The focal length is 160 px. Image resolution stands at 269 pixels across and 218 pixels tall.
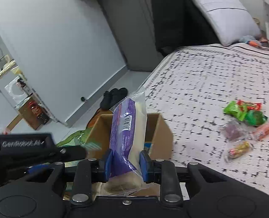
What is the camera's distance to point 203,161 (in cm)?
28.0

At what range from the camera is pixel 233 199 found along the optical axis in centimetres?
4.8

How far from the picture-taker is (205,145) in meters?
0.304

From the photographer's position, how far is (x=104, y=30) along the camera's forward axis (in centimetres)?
141.9

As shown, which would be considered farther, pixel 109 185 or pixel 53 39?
pixel 53 39

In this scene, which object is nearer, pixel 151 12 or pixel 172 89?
pixel 172 89

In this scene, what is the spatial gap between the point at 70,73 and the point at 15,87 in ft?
2.388

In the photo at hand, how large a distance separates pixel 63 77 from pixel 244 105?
130.1cm

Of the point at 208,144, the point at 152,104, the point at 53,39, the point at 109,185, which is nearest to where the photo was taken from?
the point at 109,185

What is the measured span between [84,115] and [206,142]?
4.048ft

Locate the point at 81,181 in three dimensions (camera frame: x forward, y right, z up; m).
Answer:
(0.067, -0.025, -0.035)

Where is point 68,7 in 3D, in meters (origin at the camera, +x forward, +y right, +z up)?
(1.086, -0.566, 0.906)

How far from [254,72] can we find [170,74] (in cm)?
30.0

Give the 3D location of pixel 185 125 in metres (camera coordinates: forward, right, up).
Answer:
(0.363, 0.122, -0.040)

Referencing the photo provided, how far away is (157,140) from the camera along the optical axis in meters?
0.250

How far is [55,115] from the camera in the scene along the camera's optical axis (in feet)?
4.489

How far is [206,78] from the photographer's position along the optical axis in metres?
0.449

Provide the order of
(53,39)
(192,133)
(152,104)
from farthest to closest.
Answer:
1. (53,39)
2. (152,104)
3. (192,133)

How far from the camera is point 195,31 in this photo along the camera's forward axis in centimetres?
57.5

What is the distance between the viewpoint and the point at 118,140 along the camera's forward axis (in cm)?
13.8

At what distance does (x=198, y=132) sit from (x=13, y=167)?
1.124ft

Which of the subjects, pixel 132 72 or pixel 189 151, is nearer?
pixel 189 151

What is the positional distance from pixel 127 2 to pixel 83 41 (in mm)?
531
